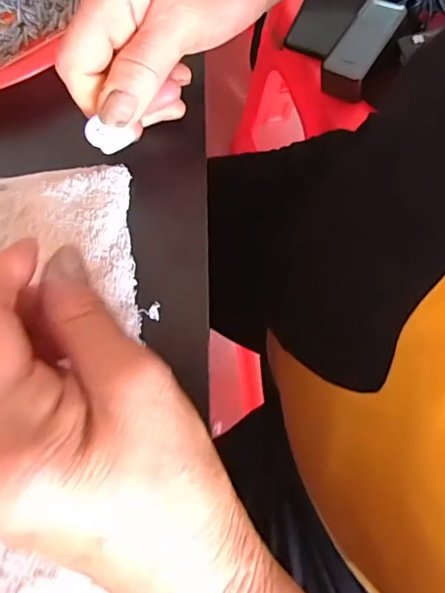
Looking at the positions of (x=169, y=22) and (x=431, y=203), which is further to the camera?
(x=431, y=203)

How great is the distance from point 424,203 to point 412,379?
0.646ft

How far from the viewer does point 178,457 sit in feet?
0.54

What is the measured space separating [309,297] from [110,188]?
0.656 ft

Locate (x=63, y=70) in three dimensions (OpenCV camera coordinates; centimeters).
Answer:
(-7.2, -10.2, 20.5)

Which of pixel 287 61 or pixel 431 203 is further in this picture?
pixel 287 61

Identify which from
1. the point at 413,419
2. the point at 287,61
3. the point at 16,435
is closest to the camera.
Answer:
the point at 16,435

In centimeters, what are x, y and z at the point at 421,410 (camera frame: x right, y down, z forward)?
(7.7, 4.1, 21.6)

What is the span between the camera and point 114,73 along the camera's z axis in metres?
0.20

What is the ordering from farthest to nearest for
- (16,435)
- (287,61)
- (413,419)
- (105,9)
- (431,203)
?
(287,61)
(431,203)
(413,419)
(105,9)
(16,435)

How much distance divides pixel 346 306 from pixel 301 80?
0.42 m

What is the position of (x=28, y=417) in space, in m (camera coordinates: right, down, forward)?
(-0.052, 0.030, 0.142)

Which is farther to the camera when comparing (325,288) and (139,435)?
(325,288)

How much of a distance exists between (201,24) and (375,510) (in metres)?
0.23

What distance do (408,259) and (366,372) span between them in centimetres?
8.7

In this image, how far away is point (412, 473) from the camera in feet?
0.74

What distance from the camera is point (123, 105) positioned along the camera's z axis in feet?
0.68

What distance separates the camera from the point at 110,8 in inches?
7.41

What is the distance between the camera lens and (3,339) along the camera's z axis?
151 millimetres

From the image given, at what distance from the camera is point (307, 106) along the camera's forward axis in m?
0.68

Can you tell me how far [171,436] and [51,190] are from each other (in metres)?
0.15

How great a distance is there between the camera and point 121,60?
0.20 m

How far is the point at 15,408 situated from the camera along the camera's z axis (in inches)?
5.58
